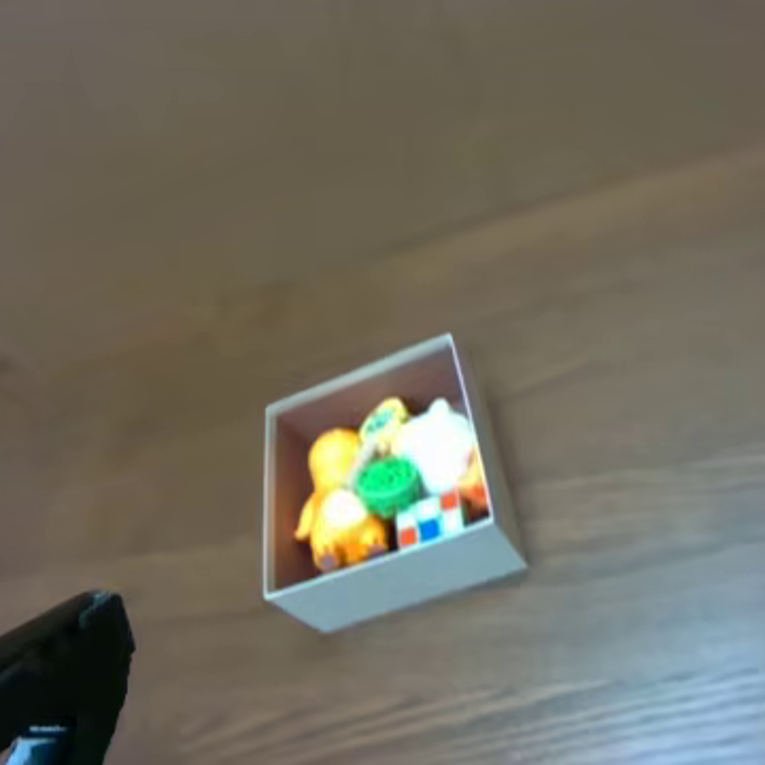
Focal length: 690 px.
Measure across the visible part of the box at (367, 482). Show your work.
Physical size ≈ 21.5 cm
Edges: (335, 378), (407, 605)
Size in the image = √((407 − 335)² + (605 − 378)²) = 238 px
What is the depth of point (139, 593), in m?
0.704
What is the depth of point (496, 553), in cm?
53.3
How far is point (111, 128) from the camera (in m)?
0.750
